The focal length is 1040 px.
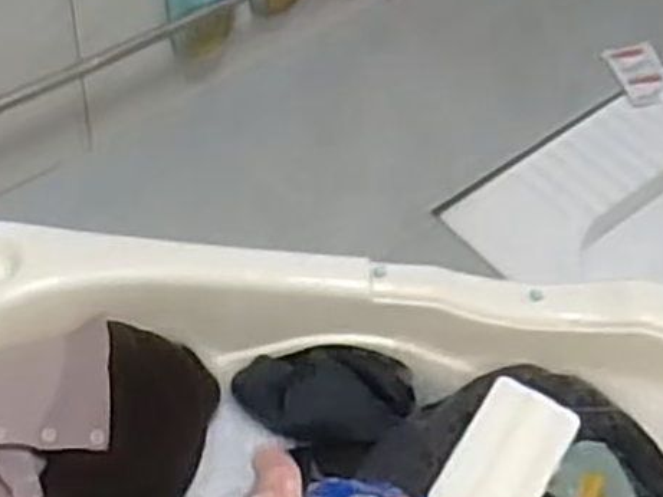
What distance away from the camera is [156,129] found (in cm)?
114.1

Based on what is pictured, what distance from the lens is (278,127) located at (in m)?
1.162

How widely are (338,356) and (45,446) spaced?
9.27 inches

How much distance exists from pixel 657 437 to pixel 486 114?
50.4cm

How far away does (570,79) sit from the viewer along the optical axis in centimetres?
126.5

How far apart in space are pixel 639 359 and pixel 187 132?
54.0 centimetres

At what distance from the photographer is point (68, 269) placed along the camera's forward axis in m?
0.782

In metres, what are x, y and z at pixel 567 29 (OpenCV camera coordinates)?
(0.289, -0.272, 1.302)

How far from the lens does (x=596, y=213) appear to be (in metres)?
1.142

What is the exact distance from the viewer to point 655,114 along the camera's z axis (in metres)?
1.253

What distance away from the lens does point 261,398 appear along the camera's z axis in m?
0.806

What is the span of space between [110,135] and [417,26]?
0.404 meters

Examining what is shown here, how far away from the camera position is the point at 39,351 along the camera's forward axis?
74.9cm

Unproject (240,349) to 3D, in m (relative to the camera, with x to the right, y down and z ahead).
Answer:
(-0.072, 0.079, 0.818)

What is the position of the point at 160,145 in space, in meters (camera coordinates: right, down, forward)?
(-0.190, -0.113, 1.129)

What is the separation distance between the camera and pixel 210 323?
805 mm

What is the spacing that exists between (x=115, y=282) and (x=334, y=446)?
207 mm
